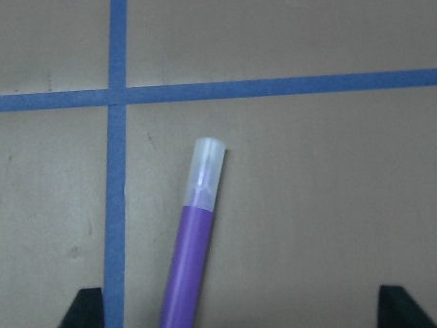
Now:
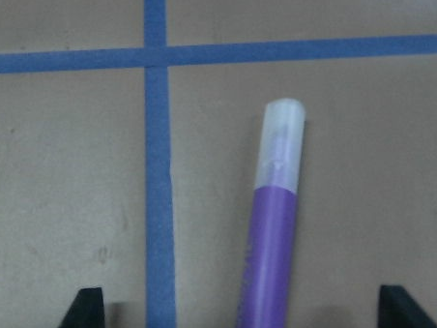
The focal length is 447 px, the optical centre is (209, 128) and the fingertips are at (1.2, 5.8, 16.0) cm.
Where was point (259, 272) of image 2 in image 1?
[178, 269]
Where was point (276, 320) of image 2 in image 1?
[188, 302]
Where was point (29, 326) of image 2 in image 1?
[24, 301]
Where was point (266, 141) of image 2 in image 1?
[193, 170]
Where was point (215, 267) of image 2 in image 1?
[153, 262]
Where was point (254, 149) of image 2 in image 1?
[186, 174]
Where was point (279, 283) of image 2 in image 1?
[195, 277]
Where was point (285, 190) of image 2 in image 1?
[202, 209]
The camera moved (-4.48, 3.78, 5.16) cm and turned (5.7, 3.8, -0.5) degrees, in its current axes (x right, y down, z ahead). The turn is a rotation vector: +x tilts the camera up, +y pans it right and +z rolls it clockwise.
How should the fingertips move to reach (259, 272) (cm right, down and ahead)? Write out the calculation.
Same point in image 1: (178, 269)
Lens distortion: small
Corrected for the turn = (178, 269) rotated by (-5.7, -3.8, 0.5) degrees = (145, 320)
Parallax in x = 145 - 259 = -114 px
Pixels from centre = 145 - 209 = -64 px
Depth = (focal length · move right - pixels from centre · move ahead) / parallax = (447 · (-4.48) - (-64) · 5.16) / (-114) = (-2002.56 - (-330.24)) / (-114) = -1672.32 / (-114) = 14.7 cm
Right of the camera = (x - centre x) · depth / focal length = (259 - 209) · 14.7 / 447 = 1.6 cm
Down from the camera = (y - centre y) · depth / focal length = (272 - 128) · 14.7 / 447 = 4.7 cm
From the fingertips = (right, down, depth) - fingertips = (1.6, 4.7, 14.7) - (1.2, 5.8, 16.0) = (0.4, -1.1, -1.3) cm
Between the fingers? maybe
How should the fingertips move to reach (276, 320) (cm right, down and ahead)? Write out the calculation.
Same point in image 1: (188, 302)
Lens distortion: small
Corrected for the turn = (188, 302) rotated by (-5.7, -3.8, 0.5) degrees = (155, 356)
Parallax in x = 155 - 276 = -121 px
Pixels from centre = 155 - 209 = -54 px
Depth = (focal length · move right - pixels from centre · move ahead) / parallax = (447 · (-4.48) - (-54) · 5.16) / (-121) = (-2002.56 - (-278.64)) / (-121) = -1723.92 / (-121) = 14.2 cm
Right of the camera = (x - centre x) · depth / focal length = (276 - 209) · 14.2 / 447 = 2.1 cm
Down from the camera = (y - centre y) · depth / focal length = (320 - 128) · 14.2 / 447 = 6.1 cm
From the fingertips = (right, down, depth) - fingertips = (2.1, 6.1, 14.2) - (1.2, 5.8, 16.0) = (0.9, 0.3, -1.8) cm
Between the fingers? yes
